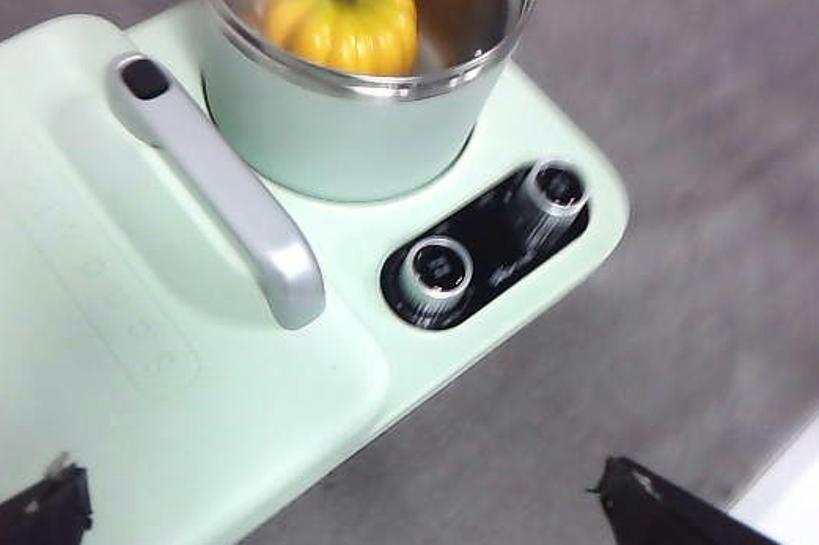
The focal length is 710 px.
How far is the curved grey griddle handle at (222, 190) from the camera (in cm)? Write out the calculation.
Actual size ≈ 14.0 cm
Edges: (117, 55), (319, 315)
Size in the image = √((319 − 117)² + (315 − 55)²) = 329 px
Distance = focal length × actual size / size in the image = 710 × 14.0 / 329 = 30.2 cm
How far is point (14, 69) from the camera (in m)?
0.347
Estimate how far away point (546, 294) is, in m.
0.366
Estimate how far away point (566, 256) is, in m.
0.374
